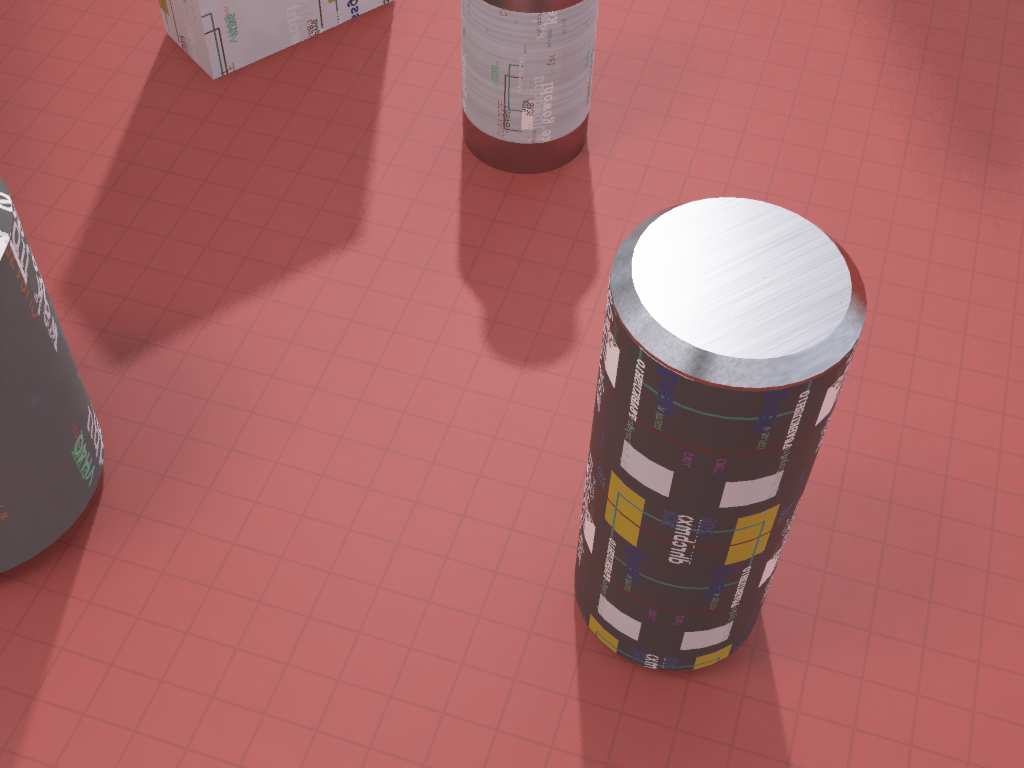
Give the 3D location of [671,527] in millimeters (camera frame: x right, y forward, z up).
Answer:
(36, 294, -33)

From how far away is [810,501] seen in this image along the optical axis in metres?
0.389

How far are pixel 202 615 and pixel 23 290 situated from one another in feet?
0.341

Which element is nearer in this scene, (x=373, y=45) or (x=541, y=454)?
(x=541, y=454)

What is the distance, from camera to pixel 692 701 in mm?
349

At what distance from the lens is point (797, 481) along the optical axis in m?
0.289

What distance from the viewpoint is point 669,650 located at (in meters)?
0.339

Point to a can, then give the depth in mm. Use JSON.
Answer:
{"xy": [707, 422], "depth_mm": 261}

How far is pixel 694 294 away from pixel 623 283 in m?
0.015

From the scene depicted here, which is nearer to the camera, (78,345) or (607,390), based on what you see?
(607,390)

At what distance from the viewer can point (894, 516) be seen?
38.7cm

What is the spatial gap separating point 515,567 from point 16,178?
24.2 cm

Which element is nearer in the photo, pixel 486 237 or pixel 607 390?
pixel 607 390

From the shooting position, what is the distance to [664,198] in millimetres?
469

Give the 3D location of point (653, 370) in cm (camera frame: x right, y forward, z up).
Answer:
(2.8, 25.8, 0.3)

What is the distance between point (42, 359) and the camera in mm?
333

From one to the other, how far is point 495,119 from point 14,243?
0.643ft

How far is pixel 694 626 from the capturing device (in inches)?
12.93
